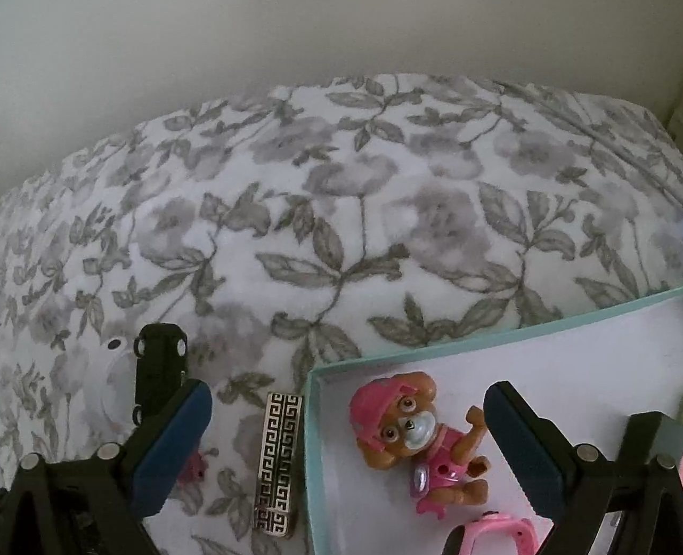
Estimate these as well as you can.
Of the spot at pixel 474,355 and the spot at pixel 487,45, which has the smaller depth?
the spot at pixel 474,355
distance from camera to the spot at pixel 328,201? I need it in m. No need to be exact.
~0.22 metres
what is distance of the spot at pixel 144,40 to the camera
I need it in m. No need to be exact.
~0.28 metres
What is the Euclidean distance between the spot at pixel 144,40 and the spot at pixel 487,45? I need it in m. No need to be exact.
~0.42 metres
How far does the spot at pixel 323,532 lie from the point of view of this shot? I need it in m. No need to be exact.
~0.12 metres
Please report the distance between the lens and the spot at pixel 68,367. I need it in m. No need to be exact.
~0.20 metres
what depth is the spot at pixel 102,417 at
I need it in m. No need to be exact.
~0.18 metres
